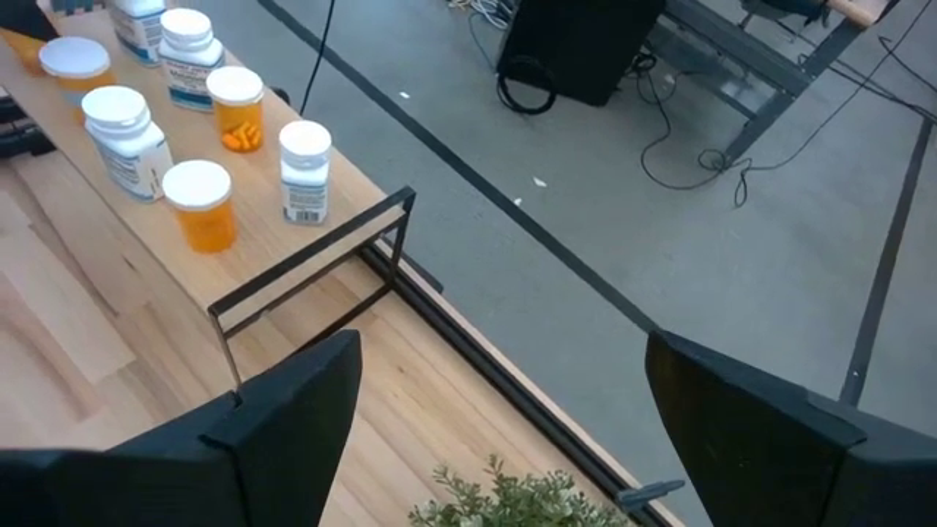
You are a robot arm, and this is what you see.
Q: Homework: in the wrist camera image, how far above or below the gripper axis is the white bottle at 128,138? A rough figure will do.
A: Up: 21 millimetres.
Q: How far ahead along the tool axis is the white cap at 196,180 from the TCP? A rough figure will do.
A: 252 millimetres.
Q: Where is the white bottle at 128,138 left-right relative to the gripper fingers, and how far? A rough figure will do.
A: Left: 263 millimetres.
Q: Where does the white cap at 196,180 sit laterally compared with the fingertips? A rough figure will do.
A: Left: 209 millimetres.
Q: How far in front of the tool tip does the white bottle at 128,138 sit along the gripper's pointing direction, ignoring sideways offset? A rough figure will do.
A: 268 millimetres.
